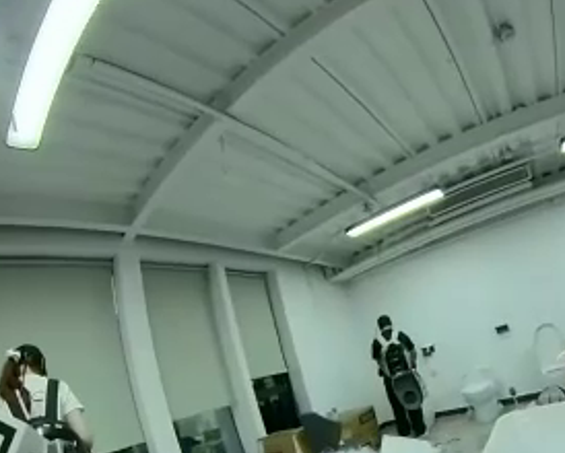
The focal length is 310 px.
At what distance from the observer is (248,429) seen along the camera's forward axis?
107.91 inches

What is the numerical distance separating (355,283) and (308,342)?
4.838 feet

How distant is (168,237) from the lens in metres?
3.225

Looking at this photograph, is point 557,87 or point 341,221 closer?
point 557,87

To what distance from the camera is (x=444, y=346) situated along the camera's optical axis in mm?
3532

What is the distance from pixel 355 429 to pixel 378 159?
2.753m

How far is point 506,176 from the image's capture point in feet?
9.669

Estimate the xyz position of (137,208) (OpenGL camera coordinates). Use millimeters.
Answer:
(-1167, 187, -2755)

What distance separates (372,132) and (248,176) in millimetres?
1078

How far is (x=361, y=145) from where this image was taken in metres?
2.783

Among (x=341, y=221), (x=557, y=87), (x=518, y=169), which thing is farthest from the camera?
(x=341, y=221)

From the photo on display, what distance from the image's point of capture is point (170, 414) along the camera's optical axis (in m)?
2.330

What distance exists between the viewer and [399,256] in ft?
14.360

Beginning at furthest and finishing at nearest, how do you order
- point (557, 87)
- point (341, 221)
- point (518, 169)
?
point (341, 221), point (518, 169), point (557, 87)

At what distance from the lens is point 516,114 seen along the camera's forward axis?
2293 mm

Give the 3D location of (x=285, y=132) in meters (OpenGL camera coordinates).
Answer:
(0.004, 0.702, -2.566)

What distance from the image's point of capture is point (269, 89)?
2193mm

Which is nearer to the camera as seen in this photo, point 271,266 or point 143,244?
point 143,244

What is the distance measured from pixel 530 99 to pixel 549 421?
2606 millimetres

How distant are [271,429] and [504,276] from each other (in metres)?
3.380

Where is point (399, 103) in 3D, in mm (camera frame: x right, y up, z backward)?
(800, 974, -2388)

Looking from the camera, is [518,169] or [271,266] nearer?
[518,169]

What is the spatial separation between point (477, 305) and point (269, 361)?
2712 millimetres
